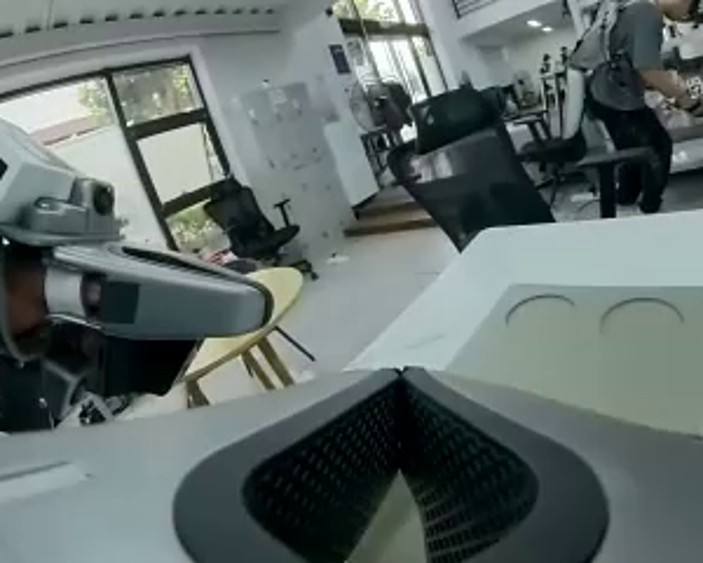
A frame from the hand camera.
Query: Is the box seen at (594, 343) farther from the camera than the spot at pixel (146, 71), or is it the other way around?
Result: spot at pixel (146, 71)
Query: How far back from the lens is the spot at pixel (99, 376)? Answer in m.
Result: 0.20
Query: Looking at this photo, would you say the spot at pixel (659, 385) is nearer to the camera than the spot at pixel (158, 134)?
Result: yes
